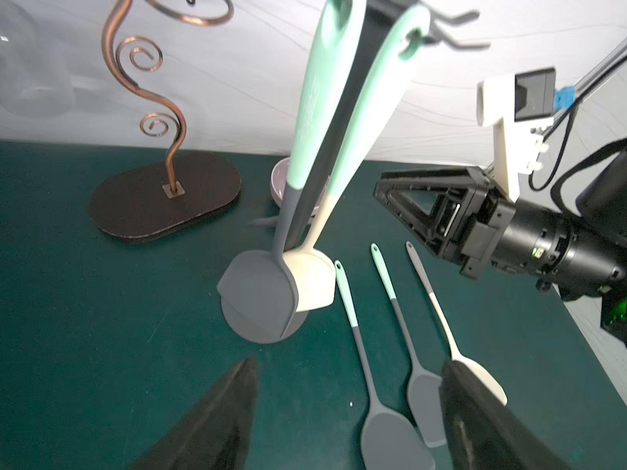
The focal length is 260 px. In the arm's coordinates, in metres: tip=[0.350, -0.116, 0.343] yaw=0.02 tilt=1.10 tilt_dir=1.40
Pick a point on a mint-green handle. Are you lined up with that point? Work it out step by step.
Mint-green handle: at (341, 20)
Where the gripper would land if lowered vertically: (260, 405)
Error right in the image ≈ -0.025 m (as if seen from straight overhead; perspective puts the point's pixel right of the landing spot)
Error up in the image ≈ 0.111 m
Image right, in the arm's axes = (cos(yaw), sin(yaw)) = (cos(0.02), sin(0.02)) = (1.000, 0.020)
Image up, in the arm's axes = (-sin(yaw), cos(yaw)) = (-0.020, 1.000)
Move = error right × image right + error up × image up = -0.025 × (1.000, 0.020) + 0.111 × (-0.020, 1.000) = (-0.027, 0.111) m
New position = tip + move = (0.350, -0.116) + (-0.027, 0.111) = (0.323, -0.005) m
Distance to move = √((-0.027)² + 0.111²) = 0.114 m
Lined up (within 0.02 m)? 0.114 ≥ 0.02, so no
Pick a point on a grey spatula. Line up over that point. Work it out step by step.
Grey spatula: at (393, 449)
Where the gripper would land if lowered vertically: (260, 405)
Error right in the image ≈ 0.184 m
Error up in the image ≈ -0.046 m
Image right, in the arm's axes = (cos(yaw), sin(yaw)) = (cos(0.02), sin(0.02)) = (1.000, 0.020)
Image up, in the arm's axes = (-sin(yaw), cos(yaw)) = (-0.020, 1.000)
Move = error right × image right + error up × image up = 0.184 × (1.000, 0.020) + (-0.046) × (-0.020, 1.000) = (0.185, -0.042) m
New position = tip + move = (0.350, -0.116) + (0.185, -0.042) = (0.535, -0.158) m
Distance to move = √(0.185² + (-0.042)²) = 0.190 m
Lined up to begin with (within 0.02 m)? 0.190 ≥ 0.02, so no
